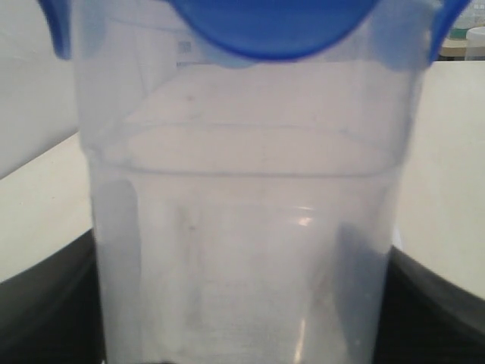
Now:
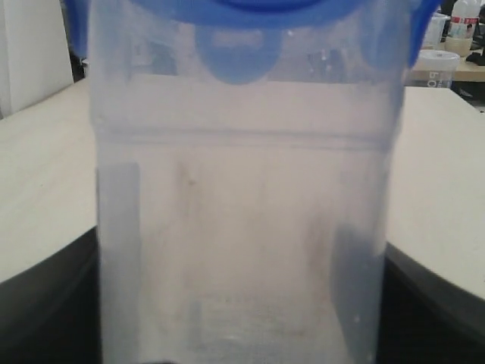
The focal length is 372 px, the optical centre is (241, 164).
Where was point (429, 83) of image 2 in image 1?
out of view
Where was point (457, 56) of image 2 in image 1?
out of view
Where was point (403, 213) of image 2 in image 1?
[425, 150]
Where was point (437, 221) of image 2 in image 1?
[450, 154]
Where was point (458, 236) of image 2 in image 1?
[463, 163]
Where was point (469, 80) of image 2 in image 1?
out of view
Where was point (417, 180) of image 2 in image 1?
[443, 130]
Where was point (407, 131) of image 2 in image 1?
[446, 97]
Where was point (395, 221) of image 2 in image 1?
[417, 155]
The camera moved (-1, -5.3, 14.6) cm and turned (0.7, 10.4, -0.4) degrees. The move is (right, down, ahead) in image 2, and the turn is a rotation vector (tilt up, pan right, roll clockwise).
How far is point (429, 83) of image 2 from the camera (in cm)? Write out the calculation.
Match in image 1: out of view, so can't triangulate
Depth by eye ~ 85.3 cm
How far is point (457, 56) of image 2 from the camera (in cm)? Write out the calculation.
Match in image 1: out of view, so can't triangulate
Depth by eye ~ 84.4 cm
